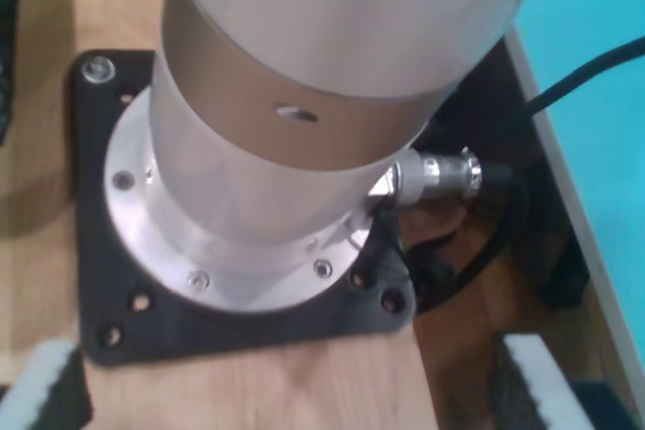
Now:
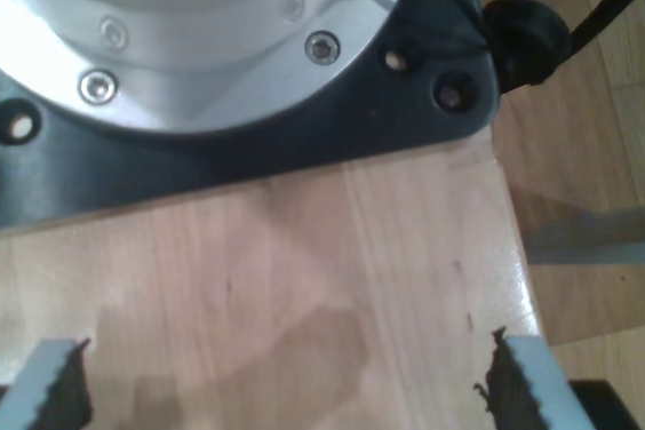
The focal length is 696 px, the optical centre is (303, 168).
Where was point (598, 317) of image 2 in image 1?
out of view
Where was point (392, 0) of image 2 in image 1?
[360, 245]
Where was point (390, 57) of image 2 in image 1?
[356, 278]
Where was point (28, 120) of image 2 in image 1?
[146, 298]
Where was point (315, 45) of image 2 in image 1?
[319, 266]
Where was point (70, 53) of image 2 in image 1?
[183, 261]
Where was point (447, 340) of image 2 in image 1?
out of view
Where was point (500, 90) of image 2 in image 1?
[417, 304]
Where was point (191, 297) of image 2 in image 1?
[233, 419]
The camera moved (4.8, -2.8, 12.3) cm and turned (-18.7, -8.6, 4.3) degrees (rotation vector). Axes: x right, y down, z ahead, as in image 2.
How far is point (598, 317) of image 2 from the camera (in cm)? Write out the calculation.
Match in image 1: out of view, so can't triangulate
Estimated depth ≈ 88.4 cm
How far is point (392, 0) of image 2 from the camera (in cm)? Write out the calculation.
Match in image 1: (360, 245)
Lens distortion: small
Corrected for the turn = (360, 245) rotated by (18.7, 8.6, -4.3) degrees = (467, 5)
Parallax in x = 467 - 392 = 75 px
Pixels from centre = 467 - 303 = 164 px
Depth = (focal length * move right - pixels from centre * move ahead) / parallax = (696 * 4.8 - 164 * 12.3) / 75 = (3340.8 - 2017.2) / 75 = 1323.6 / 75 = 17.6 cm
